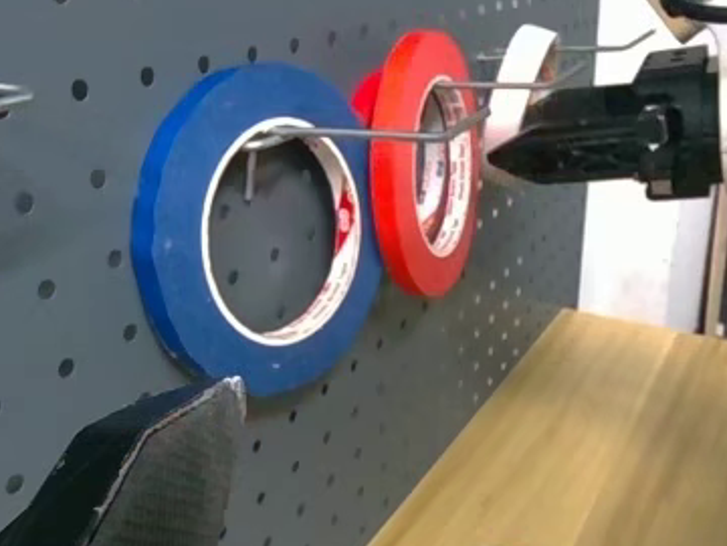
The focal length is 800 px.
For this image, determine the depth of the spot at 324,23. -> About 317 mm.
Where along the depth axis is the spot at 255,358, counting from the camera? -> About 296 mm.
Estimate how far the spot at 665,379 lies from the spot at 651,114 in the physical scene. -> About 262 mm.
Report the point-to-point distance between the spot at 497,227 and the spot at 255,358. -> About 268 mm.
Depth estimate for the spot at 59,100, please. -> About 222 mm.
